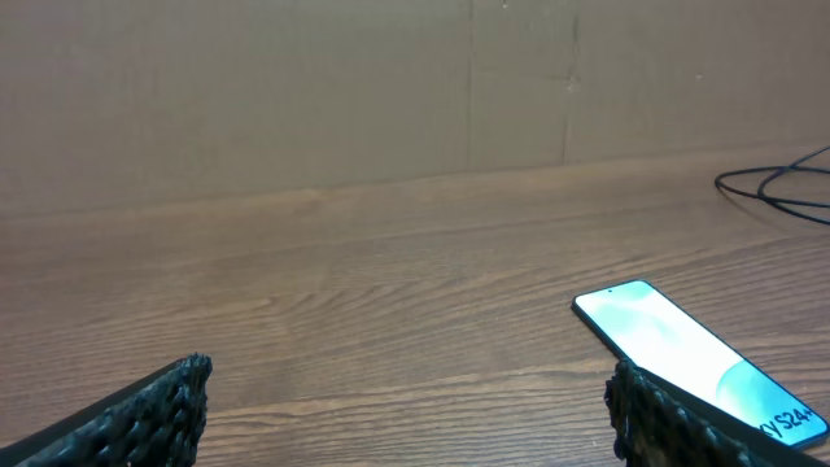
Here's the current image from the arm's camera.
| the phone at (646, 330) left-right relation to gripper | right |
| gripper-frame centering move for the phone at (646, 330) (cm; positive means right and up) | (18, -14) |
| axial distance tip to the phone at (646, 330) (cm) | 19 |
